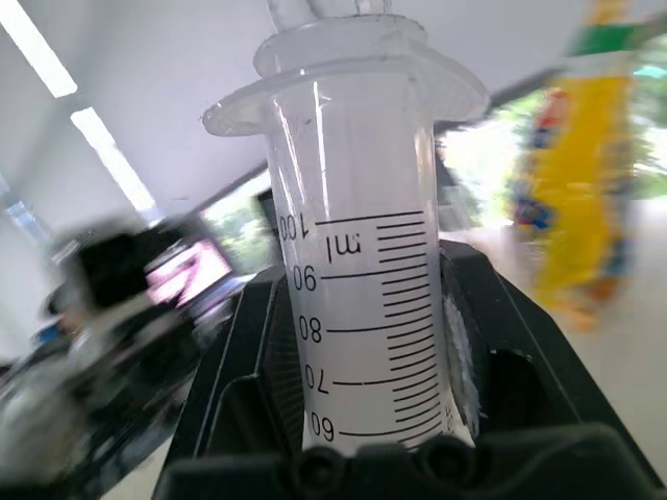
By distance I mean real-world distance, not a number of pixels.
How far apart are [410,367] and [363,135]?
4.5cm

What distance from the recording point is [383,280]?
7.7 cm

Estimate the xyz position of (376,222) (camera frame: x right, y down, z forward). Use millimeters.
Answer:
(9, -5, 76)

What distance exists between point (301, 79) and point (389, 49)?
17 millimetres

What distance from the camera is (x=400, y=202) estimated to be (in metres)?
0.077

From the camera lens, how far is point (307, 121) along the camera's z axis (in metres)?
0.077

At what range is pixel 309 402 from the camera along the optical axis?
85mm

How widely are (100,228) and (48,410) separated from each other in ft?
0.390

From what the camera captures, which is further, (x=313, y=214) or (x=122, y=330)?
(x=122, y=330)

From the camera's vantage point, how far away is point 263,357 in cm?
6.5

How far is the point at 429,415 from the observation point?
0.278 feet

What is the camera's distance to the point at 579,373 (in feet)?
0.202

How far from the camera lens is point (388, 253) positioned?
0.077 metres

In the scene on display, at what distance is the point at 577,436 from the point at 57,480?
1.105 feet

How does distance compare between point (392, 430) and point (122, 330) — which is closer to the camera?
point (392, 430)

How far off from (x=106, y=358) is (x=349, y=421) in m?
0.190

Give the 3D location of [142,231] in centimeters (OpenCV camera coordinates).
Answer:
(-11.2, -1.1, 24.7)

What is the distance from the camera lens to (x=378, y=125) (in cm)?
7.6

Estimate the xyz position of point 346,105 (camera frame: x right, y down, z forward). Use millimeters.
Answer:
(3, -26, 75)

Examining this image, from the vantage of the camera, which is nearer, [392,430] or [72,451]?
[392,430]

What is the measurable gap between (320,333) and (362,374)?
11 millimetres
